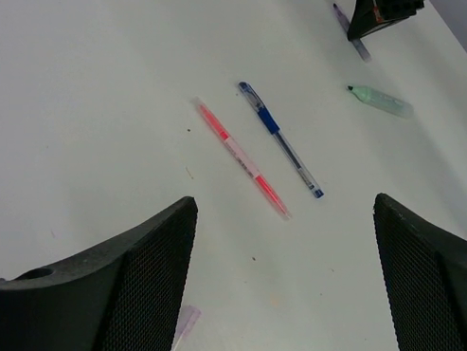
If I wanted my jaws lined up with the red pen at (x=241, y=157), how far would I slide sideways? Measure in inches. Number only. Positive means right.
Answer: -1.7
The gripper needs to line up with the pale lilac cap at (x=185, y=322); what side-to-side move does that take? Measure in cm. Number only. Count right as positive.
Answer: -7.7
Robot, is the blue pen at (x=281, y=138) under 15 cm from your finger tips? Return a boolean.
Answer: False
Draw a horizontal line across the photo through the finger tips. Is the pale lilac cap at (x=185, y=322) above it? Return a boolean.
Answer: False
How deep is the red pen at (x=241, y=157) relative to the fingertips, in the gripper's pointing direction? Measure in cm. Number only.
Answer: 15.4
